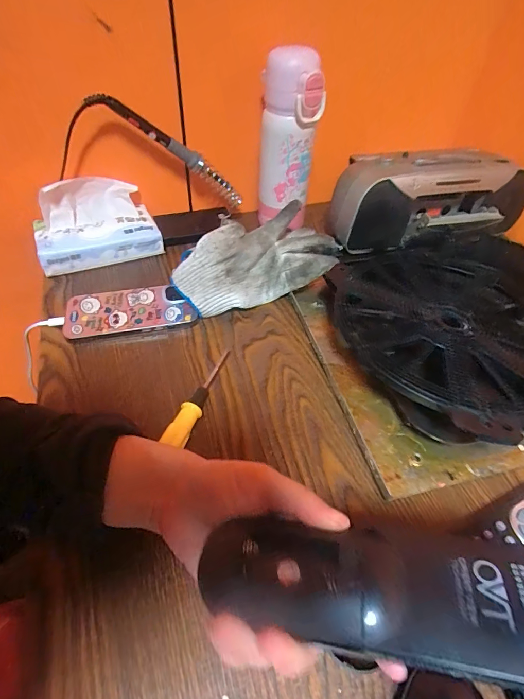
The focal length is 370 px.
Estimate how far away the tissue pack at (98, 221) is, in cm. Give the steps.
Opposite edges: (35, 248), (156, 223)
Physical size across the view ≈ 16.5 cm
Size in the image = sqrt((156 - 35)^2 + (248 - 223)^2) = 124 px
Distance = focal length * physical size / size in the image = 370 * 16.5 / 124 = 49.2 cm
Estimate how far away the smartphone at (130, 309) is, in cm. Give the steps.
Opposite edges: (62, 326), (195, 309)
Physical size across the view ≈ 15.6 cm
Size in the image = sqrt((195 - 62)^2 + (326 - 309)^2) = 134 px
Distance = focal length * physical size / size in the image = 370 * 15.6 / 134 = 43.1 cm
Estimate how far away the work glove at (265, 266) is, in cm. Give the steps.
Opposite edges: (188, 301), (329, 235)
Physical size across the view ≈ 19.0 cm
Size in the image = sqrt((329 - 188)^2 + (301 - 235)^2) = 156 px
Distance = focal length * physical size / size in the image = 370 * 19.0 / 156 = 45.1 cm
